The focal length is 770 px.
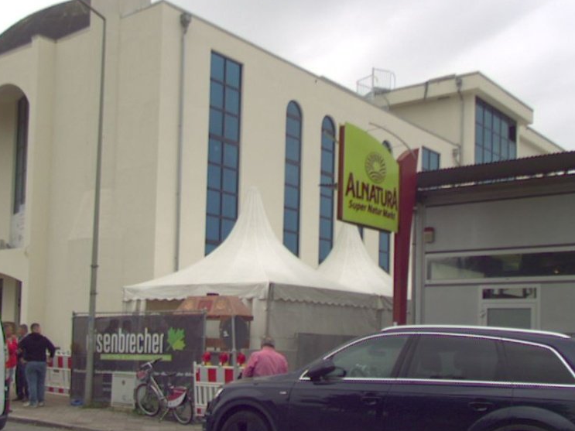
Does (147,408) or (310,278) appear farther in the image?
(310,278)

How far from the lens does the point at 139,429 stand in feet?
42.3

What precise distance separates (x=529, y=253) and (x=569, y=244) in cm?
76

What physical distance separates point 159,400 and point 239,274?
5.97 metres

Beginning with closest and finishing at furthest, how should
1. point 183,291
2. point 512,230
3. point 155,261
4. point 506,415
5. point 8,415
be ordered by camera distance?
1. point 506,415
2. point 8,415
3. point 512,230
4. point 183,291
5. point 155,261

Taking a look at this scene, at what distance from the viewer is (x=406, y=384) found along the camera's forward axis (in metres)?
7.18

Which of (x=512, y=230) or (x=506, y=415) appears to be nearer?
(x=506, y=415)

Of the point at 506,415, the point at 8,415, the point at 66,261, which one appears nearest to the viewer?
the point at 506,415

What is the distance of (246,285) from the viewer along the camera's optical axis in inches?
724

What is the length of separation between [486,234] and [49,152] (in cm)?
1652

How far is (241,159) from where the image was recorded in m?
27.3

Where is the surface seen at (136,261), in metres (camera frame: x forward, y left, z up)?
(23.82, 4.75, -1.41)

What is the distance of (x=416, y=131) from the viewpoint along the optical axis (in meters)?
38.6

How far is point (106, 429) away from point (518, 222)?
30.3 ft

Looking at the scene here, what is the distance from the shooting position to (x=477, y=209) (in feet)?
55.6

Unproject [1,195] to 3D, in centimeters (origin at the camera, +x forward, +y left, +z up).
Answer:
(3119, 1186, 86)

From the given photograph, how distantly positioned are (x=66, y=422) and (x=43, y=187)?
14928 mm

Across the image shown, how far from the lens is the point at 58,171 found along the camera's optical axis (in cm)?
2678

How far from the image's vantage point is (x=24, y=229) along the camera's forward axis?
26272mm

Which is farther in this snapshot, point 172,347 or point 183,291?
point 183,291

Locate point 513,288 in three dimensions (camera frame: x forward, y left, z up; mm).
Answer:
(16282, -4560, -1465)

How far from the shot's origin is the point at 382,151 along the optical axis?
14815 mm

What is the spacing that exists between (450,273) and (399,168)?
9.74ft
